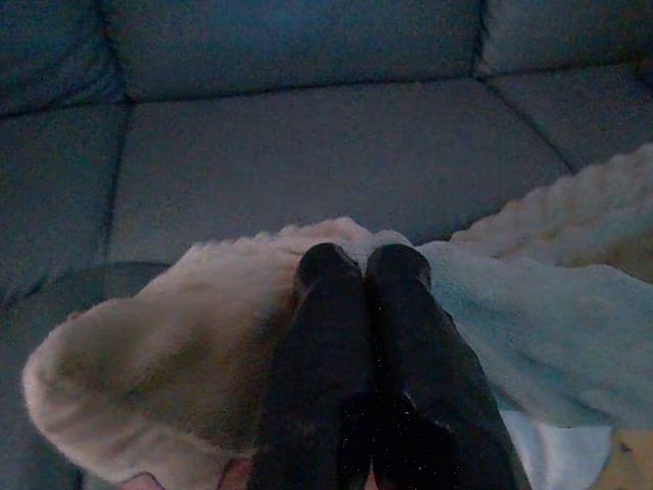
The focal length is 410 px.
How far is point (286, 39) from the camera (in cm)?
52.5
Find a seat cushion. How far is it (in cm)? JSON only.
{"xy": [415, 158], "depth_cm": 46.7}
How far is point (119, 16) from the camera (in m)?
0.497
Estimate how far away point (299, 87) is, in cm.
55.5
